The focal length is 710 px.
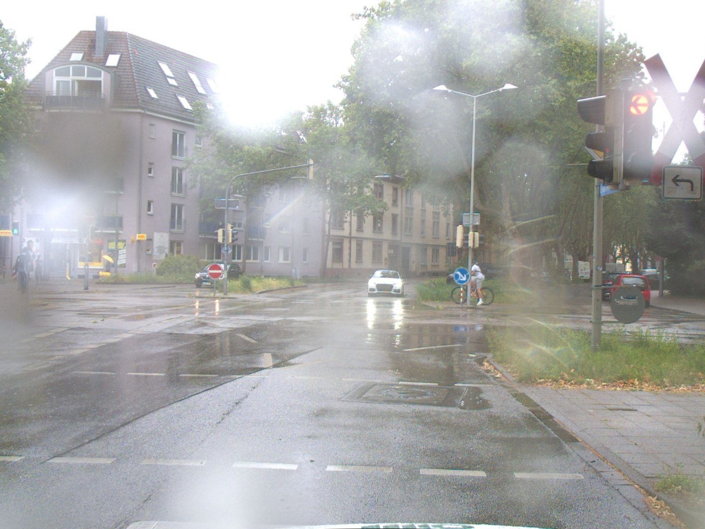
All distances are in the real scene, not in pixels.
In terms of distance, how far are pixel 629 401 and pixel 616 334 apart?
3619 millimetres

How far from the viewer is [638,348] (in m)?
11.2

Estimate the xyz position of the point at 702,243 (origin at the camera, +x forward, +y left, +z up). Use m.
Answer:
(38.74, -19.42, 1.12)

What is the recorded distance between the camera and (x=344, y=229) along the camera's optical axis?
76.3m

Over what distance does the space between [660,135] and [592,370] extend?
3.55 metres

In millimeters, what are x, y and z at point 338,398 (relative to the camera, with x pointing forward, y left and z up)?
(7920, 155, -1418)

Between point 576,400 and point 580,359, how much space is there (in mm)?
1911

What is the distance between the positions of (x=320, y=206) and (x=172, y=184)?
14.6 metres

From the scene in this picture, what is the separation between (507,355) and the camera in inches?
429

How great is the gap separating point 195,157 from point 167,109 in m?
4.35

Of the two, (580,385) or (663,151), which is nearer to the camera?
(663,151)

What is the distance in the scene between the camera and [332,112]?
213ft

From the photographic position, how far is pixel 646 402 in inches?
310

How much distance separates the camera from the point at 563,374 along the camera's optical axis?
931 cm

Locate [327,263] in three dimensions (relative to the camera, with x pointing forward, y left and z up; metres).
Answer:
(73.65, 2.62, 0.08)

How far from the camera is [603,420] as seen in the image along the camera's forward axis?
6.98m

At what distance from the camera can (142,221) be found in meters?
53.6

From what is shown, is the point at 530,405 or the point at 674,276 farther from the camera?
the point at 674,276

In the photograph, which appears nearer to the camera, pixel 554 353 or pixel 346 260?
pixel 554 353

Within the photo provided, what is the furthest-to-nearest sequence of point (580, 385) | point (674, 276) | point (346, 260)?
point (346, 260), point (674, 276), point (580, 385)

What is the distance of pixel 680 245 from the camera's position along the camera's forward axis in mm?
40668

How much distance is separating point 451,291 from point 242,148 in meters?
26.2

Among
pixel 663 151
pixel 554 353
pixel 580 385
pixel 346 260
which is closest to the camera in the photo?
pixel 663 151
